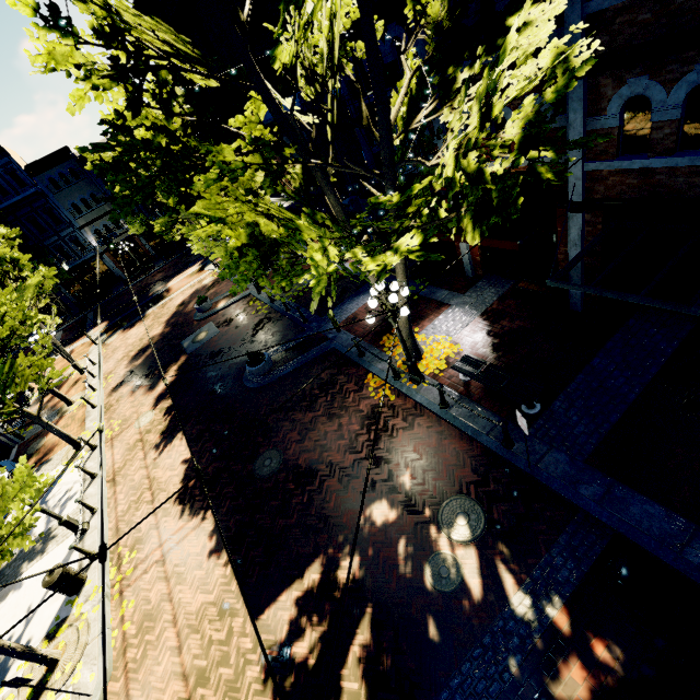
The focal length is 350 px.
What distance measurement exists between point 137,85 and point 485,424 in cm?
1081

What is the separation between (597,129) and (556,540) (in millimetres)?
8445

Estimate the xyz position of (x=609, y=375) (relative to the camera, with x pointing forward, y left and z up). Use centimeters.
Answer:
(857, -636, -63)

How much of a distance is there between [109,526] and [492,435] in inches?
493

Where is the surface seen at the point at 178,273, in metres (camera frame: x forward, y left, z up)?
(32.00, 15.65, 6.95)

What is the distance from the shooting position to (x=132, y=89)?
7.17 metres

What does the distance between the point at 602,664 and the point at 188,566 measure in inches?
363

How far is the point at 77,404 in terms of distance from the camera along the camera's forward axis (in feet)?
63.9

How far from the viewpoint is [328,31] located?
7.88m

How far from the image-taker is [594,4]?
614 centimetres

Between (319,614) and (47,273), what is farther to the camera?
(47,273)

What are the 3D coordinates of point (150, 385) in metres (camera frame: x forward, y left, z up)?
(18.02, 10.27, -1.83)

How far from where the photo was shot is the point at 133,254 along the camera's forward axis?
38.8 metres

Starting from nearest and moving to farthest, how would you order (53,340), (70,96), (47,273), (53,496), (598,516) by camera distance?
(598,516) → (70,96) → (53,496) → (47,273) → (53,340)

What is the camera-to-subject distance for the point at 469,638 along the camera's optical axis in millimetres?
6176

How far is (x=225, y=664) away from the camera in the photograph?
7363mm

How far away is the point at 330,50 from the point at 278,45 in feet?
12.9

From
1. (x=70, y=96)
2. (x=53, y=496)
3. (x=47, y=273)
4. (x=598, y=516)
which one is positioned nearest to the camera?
(x=598, y=516)

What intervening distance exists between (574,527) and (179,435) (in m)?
13.2

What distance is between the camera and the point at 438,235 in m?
11.0

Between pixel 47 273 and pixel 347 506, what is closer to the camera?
pixel 347 506

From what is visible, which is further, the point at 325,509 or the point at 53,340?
the point at 53,340

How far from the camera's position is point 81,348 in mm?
26984
